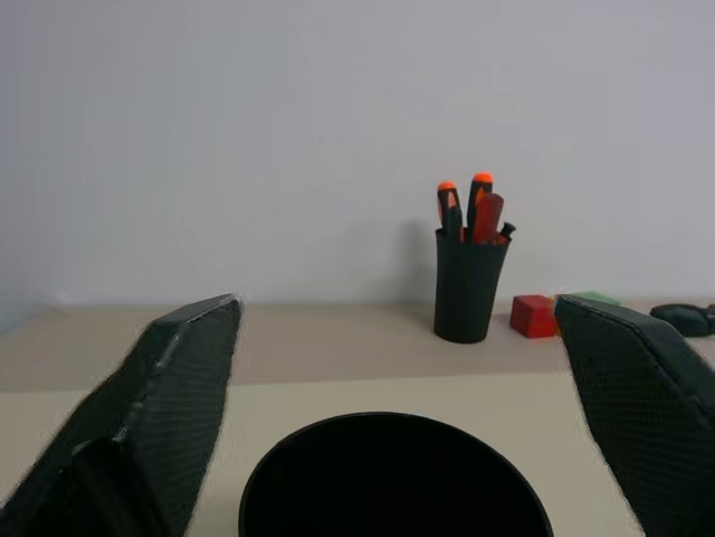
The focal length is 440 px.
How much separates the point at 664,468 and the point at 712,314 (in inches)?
26.33

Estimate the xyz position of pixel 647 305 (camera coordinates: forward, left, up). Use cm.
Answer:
(67.1, -44.7, -5.4)

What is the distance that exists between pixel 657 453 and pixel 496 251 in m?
0.44

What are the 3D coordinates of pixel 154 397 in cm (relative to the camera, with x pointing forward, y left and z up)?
(6.3, 2.9, -1.8)

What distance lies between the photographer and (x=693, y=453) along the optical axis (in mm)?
60

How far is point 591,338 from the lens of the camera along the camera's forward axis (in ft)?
0.28

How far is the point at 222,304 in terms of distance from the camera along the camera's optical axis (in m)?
0.09

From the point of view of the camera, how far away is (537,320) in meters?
0.54

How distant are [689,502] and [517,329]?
525 millimetres

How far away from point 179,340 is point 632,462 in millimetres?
78

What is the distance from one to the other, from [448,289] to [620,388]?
1.470ft

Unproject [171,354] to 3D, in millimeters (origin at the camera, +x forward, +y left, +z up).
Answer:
(69, 29, -13)

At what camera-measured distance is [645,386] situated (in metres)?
0.07

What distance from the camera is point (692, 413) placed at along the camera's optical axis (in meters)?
0.06

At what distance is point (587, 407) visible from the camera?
0.291 ft

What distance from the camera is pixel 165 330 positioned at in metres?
0.07

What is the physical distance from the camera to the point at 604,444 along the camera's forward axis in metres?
0.08
